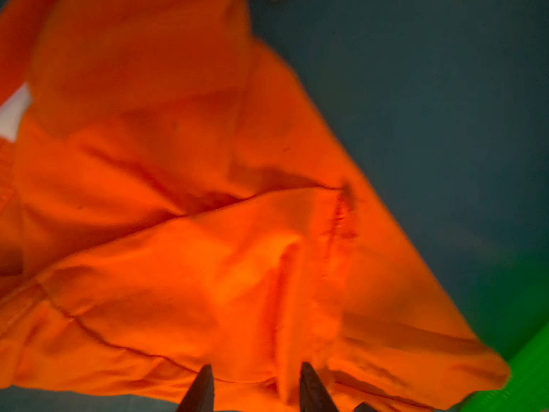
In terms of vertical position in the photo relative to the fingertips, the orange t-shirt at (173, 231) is further up.
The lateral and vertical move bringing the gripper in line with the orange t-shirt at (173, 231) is 4.4 centimetres left and 2.4 centimetres up.
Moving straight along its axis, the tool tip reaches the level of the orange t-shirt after 5.2 centimetres.
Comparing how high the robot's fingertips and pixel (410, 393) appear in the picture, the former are higher.
